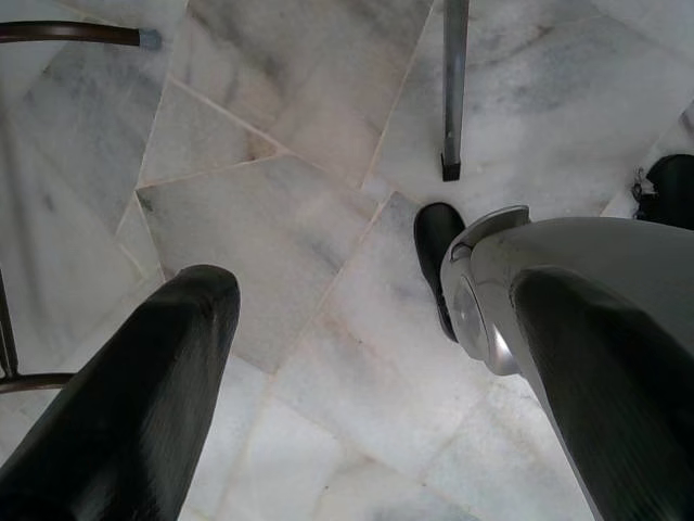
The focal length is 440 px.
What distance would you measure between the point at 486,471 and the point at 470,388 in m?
0.136

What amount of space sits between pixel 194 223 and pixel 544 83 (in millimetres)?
515

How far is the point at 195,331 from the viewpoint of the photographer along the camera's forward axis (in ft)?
0.242

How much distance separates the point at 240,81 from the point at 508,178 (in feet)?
1.269

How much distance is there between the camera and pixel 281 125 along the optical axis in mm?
604

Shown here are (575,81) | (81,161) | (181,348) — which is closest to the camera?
(181,348)

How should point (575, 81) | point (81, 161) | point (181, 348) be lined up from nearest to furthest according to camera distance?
point (181, 348) < point (575, 81) < point (81, 161)

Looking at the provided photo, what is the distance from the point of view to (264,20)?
0.584 meters

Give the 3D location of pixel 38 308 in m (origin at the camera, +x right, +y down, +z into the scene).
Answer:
(-0.505, 0.079, 0.706)

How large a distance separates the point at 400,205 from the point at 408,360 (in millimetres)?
224

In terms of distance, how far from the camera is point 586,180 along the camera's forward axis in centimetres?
57.0

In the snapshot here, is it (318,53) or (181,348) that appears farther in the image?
(318,53)

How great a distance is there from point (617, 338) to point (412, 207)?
1.772 ft

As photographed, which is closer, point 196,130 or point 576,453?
point 576,453

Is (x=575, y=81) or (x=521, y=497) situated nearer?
(x=575, y=81)

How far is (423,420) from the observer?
649 millimetres

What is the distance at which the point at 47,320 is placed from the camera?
70.8 cm

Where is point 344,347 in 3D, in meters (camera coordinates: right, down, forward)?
(-0.009, 0.129, 0.645)

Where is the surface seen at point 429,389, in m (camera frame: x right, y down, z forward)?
(0.117, 0.189, 0.639)

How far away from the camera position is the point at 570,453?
8.2 centimetres

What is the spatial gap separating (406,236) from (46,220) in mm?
554

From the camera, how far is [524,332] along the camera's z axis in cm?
10.1

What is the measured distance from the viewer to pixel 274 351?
2.165 feet
